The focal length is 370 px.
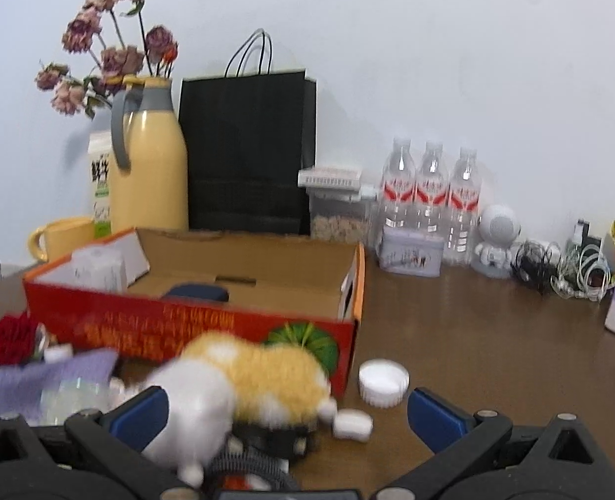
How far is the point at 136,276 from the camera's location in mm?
481

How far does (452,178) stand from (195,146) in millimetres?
483

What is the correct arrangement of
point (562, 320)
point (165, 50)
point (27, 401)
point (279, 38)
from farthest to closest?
point (279, 38)
point (165, 50)
point (562, 320)
point (27, 401)

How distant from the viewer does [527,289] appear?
56.6 centimetres

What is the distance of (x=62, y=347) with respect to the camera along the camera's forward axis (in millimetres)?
271

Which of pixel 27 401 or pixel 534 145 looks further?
pixel 534 145

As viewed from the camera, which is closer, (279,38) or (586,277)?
(586,277)

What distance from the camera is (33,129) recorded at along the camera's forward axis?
841 millimetres

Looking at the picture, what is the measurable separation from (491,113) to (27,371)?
80.3 centimetres

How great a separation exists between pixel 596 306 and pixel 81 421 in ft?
2.410

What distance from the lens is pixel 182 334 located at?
269 mm

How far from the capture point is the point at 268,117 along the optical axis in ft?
1.993

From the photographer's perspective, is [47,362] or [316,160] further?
[316,160]

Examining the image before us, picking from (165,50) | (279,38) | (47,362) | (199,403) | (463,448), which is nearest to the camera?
(463,448)

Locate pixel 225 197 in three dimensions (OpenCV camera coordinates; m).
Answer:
(-0.148, -0.098, 0.657)

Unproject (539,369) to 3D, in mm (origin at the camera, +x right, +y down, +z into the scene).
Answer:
(248, 116, 317)

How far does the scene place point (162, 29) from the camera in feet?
1.743

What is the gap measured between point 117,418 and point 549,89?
0.825m

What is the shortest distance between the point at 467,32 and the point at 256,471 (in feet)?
2.546

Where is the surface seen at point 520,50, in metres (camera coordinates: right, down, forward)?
(0.425, -0.418, 0.568)

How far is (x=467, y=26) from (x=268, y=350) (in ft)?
2.348

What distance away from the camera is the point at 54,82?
2.002ft

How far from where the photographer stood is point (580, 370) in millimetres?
315
